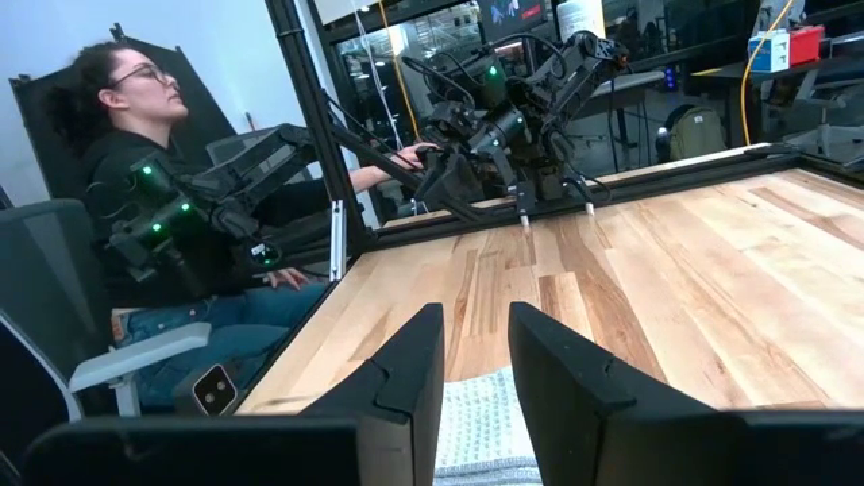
> Left or right: where is the cloth @ <483, 456> relative to the jaws?
Right
> Along the gripper's pointing direction, would the cloth @ <483, 456> lie beyond a 3 in advance? Answer yes or no.
Yes
